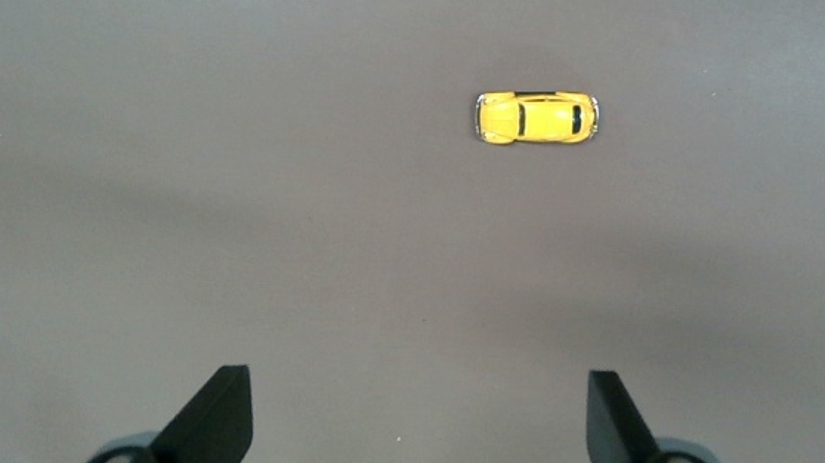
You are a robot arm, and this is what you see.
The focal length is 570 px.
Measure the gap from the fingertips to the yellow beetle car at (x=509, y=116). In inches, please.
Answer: 14.8
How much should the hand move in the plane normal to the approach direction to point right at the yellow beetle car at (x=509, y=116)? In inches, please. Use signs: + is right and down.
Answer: 2.2, -2.8
